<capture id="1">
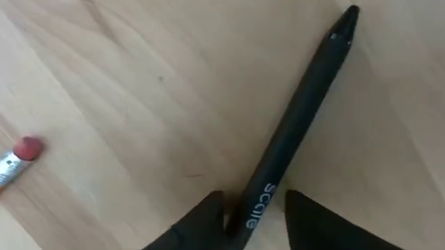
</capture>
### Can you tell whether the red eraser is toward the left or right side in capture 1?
Left

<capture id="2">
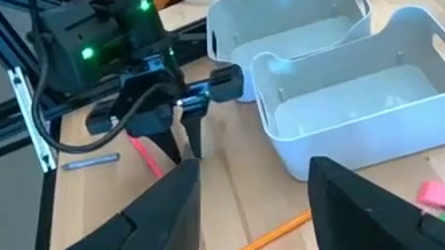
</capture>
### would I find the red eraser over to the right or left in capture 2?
Right

